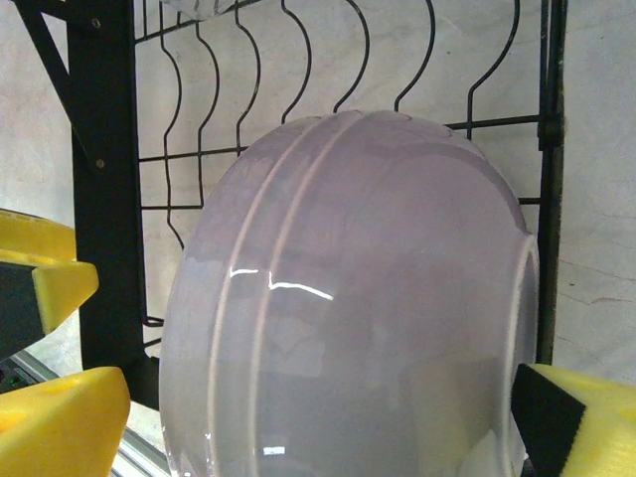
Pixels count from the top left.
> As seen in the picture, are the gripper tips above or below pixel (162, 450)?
Above
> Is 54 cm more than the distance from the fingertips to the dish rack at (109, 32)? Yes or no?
Yes
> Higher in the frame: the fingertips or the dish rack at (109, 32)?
The dish rack at (109, 32)
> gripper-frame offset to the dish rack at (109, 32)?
Left by 13.8 cm, up by 8.3 cm and forward by 22.3 cm
